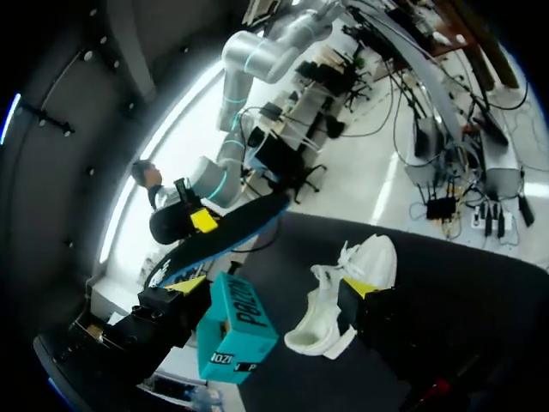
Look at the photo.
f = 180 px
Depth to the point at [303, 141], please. It's about 3280 mm away.
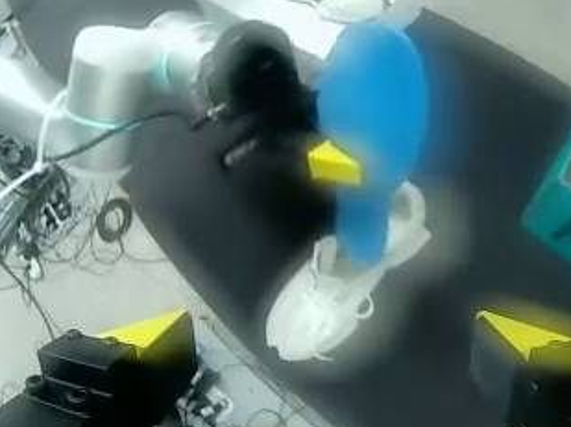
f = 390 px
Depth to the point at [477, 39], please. It's about 644 mm away.
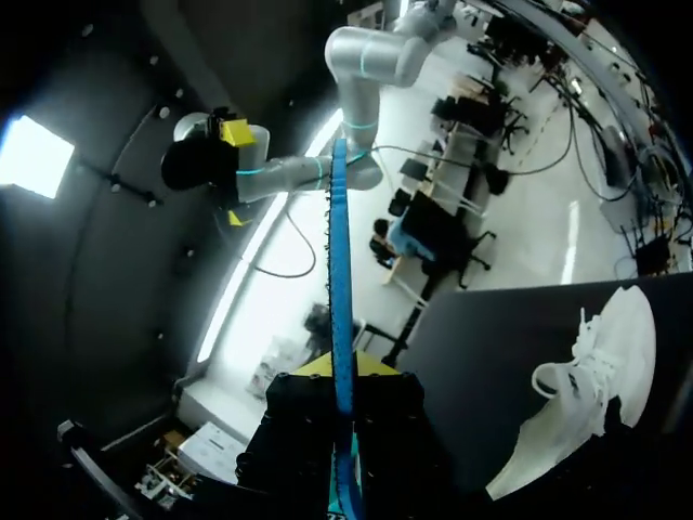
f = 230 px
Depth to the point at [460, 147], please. It's about 3276 mm away.
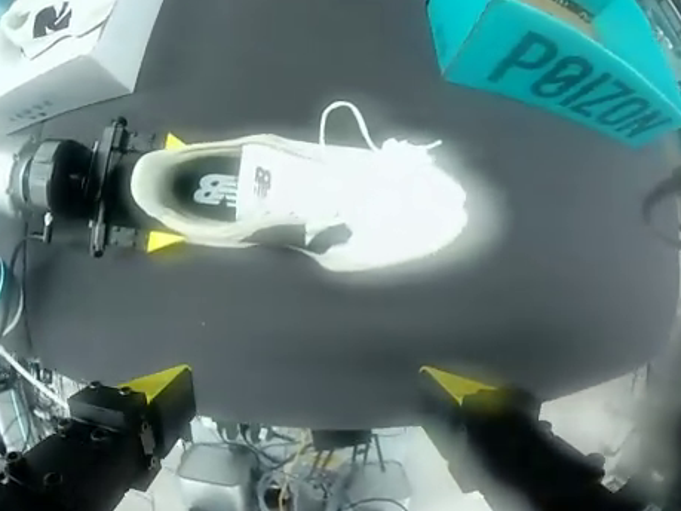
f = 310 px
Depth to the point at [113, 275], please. It's about 293 mm away.
